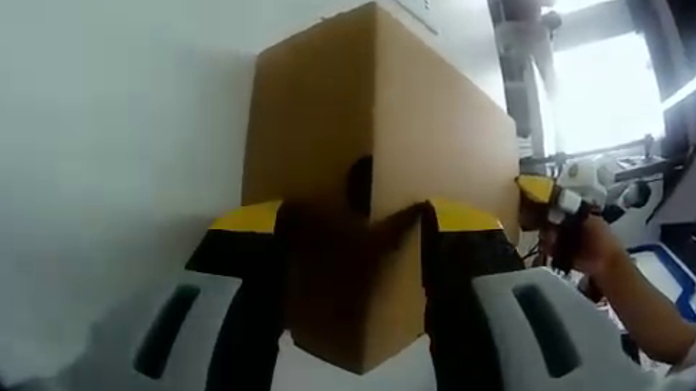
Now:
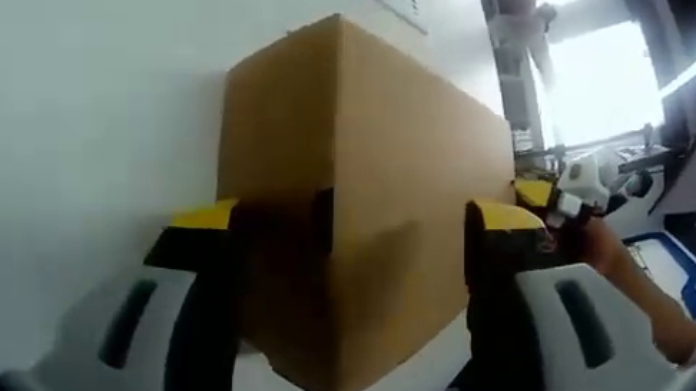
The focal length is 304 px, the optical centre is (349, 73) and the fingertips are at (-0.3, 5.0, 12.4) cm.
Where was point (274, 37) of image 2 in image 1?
[307, 24]
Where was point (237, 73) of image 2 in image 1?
[267, 58]
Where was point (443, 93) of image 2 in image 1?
[462, 88]
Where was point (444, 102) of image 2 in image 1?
[463, 96]
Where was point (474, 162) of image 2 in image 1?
[485, 157]
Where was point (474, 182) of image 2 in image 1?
[484, 175]
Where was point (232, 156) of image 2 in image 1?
[262, 145]
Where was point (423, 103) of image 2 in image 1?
[446, 96]
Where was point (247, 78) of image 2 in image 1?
[279, 63]
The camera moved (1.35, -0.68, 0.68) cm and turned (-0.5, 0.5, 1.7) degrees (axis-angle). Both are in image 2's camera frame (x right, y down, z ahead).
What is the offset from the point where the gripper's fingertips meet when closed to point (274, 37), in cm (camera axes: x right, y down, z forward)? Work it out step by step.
Match in image 1: (307, 24)
Lens distortion: too large to triangulate
Depth ~ 20.6 cm
Right of the camera = (x - centre x) * depth / focal length = (274 - 349) * 20.6 / 304 = -5.1 cm
Down from the camera = (y - centre y) * depth / focal length = (37 - 73) * 20.6 / 304 = -2.4 cm
From the fingertips = (right, down, depth) - fingertips = (-5.1, -2.4, 20.6) - (-0.3, 5.0, 12.4) = (-4.8, -7.4, 8.2) cm
If I closed now, would that point be between the fingertips? no
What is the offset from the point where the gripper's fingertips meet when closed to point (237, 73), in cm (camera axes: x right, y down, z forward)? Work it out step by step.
Match in image 1: (267, 58)
Lens distortion: too large to triangulate
Depth ~ 15.9 cm
Right of the camera ~ -6.1 cm
Down from the camera ~ 0.0 cm
From the fingertips = (right, down, depth) - fingertips = (-6.1, 0.0, 15.9) - (-0.3, 5.0, 12.4) = (-5.8, -5.0, 3.5) cm
If I closed now, would that point be between the fingertips? no
